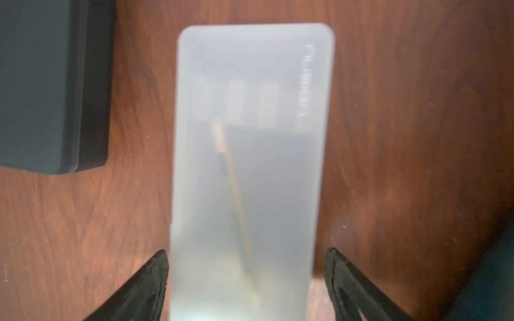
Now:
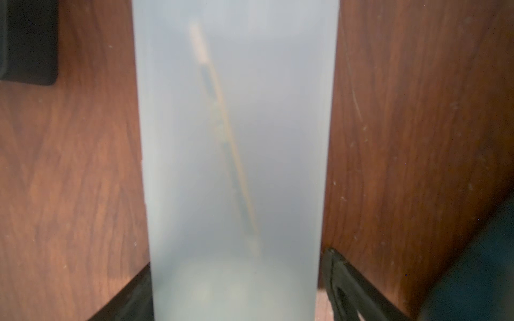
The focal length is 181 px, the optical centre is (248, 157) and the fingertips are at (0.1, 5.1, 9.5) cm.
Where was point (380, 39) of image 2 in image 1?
[358, 122]
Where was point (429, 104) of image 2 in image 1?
[406, 171]
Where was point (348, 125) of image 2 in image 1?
[338, 190]
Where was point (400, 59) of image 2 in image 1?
[377, 136]
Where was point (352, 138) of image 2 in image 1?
[343, 200]
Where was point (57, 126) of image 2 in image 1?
[105, 196]
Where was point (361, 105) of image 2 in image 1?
[347, 174]
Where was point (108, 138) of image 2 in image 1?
[144, 205]
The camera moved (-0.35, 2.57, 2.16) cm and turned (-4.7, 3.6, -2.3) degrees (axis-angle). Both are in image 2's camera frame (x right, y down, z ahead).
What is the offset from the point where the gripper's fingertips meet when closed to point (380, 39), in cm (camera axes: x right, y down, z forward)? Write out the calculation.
Same point in image 1: (358, 122)
Lens distortion: small
Without the rotation = (358, 122) rotated by (4.7, -3.6, 2.3) degrees = (346, 112)
Shift in y = 112 - 39 = 73 px
Pixels from centre = 112 - 157 = -45 px
Depth = (focal length × move down - pixels from centre × move ahead) / shift = (181 × 2.57 - (-45) × 2.16) / 73 = (465.17 - (-97.2)) / 73 = 562.37 / 73 = 7.7 cm
Right of the camera ≈ 5.7 cm
Down from the camera ≈ -4.7 cm
From the fingertips = (right, down, depth) - fingertips = (5.7, -4.7, 7.7) - (0.1, 5.1, 9.5) = (5.6, -9.8, -1.8) cm
Between the fingers? no
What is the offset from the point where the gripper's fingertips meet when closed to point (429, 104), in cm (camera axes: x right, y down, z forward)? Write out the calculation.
Same point in image 1: (406, 171)
Lens distortion: small, but non-square pixels can throw off triangulation
Estimated depth ≈ 8.7 cm
Right of the camera = (x - centre x) × depth / focal length = (429 - 248) × 8.7 / 181 = 8.7 cm
Down from the camera = (y - centre y) × depth / focal length = (104 - 157) × 8.7 / 181 = -2.5 cm
From the fingertips = (right, down, depth) - fingertips = (8.7, -2.5, 8.7) - (0.1, 5.1, 9.5) = (8.6, -7.6, -0.8) cm
Between the fingers? no
